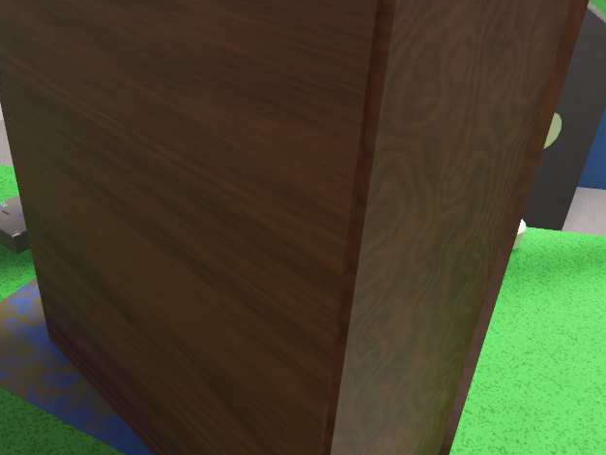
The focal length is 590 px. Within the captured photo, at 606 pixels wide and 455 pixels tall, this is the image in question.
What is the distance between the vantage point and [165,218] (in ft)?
1.215

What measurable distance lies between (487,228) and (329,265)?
147 mm

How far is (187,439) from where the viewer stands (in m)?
0.473

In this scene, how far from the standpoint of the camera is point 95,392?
600 mm

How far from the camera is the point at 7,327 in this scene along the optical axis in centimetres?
66.8

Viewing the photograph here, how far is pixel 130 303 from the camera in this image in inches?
18.04

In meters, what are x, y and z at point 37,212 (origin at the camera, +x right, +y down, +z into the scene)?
(-0.248, -0.014, 0.539)

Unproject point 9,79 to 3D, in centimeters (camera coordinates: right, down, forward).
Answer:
(-24.3, -12.2, 47.4)

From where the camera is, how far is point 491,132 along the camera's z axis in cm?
31.6

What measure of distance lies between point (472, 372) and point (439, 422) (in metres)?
0.050

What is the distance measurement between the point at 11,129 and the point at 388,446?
0.410 metres

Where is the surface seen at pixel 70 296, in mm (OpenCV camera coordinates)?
(-223, 66, 557)

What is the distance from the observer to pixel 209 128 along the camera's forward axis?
304 mm

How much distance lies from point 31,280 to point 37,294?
33 mm

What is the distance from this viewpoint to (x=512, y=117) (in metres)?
0.330

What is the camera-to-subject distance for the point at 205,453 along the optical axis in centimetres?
45.8
